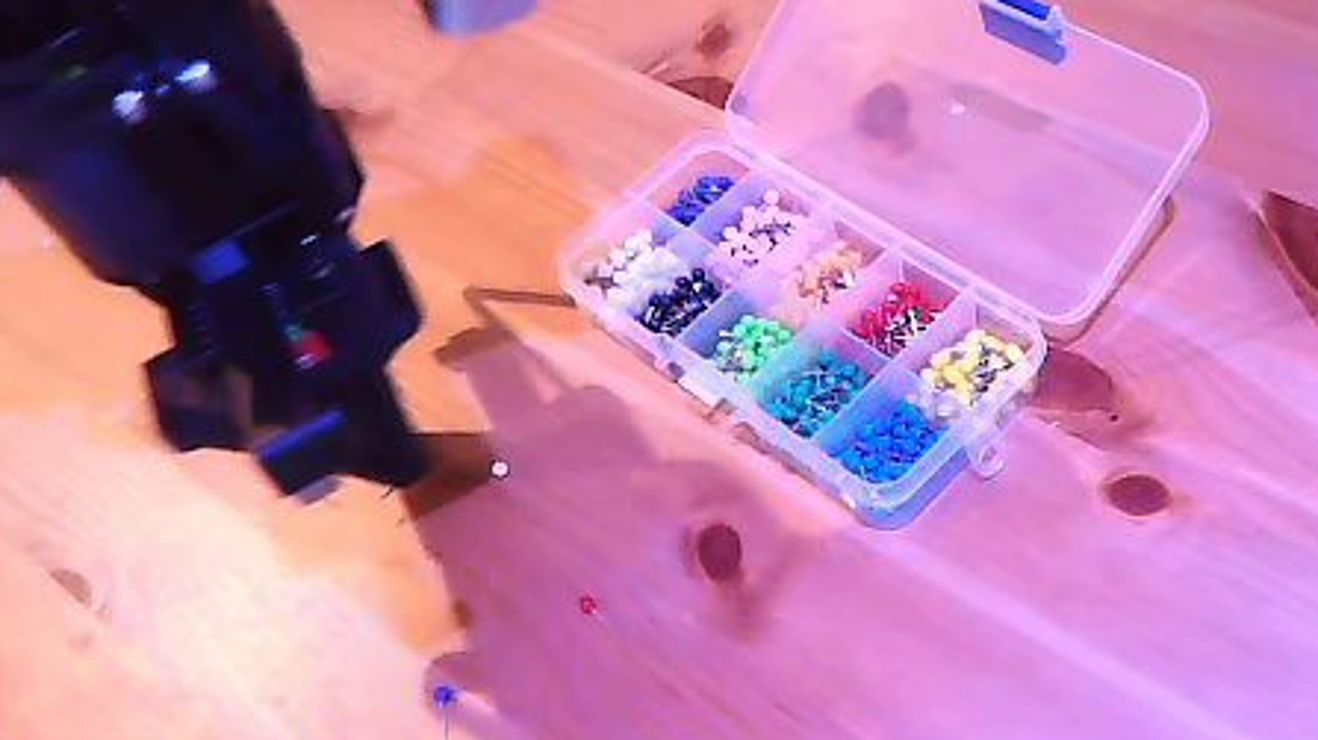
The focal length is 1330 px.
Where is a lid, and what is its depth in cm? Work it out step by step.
Location: (933, 92)
Endpoints: (780, 7), (1153, 220)
Span in the image = sqrt((1153 - 780)^2 + (220 - 7)^2) = 430 px
Real span ≈ 12.2 cm
Depth = focal length * real span / span in the image = 1330 * 12.2 / 430 = 37.7 cm
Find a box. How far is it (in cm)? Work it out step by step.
Location: (992, 151)
Endpoints: (737, 421), (1027, 1)
Span in the image = sqrt((1027 - 737)^2 + (421 - 1)^2) = 510 px
Real span ≈ 13.2 cm
Depth = focal length * real span / span in the image = 1330 * 13.2 / 510 = 34.4 cm
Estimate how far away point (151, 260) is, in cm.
26.3
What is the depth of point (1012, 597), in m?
0.311
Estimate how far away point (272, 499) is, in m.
0.367
